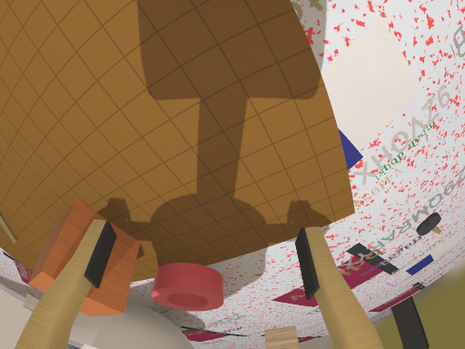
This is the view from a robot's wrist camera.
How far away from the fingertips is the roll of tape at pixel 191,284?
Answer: Roughly 63 mm.
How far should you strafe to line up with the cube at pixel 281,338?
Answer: Roughly 89 mm to the right.
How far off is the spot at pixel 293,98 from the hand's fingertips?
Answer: The gap is 66 mm.
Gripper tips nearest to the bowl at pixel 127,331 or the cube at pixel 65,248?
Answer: The answer is the cube.
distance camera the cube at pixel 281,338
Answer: Looks like 280 mm.
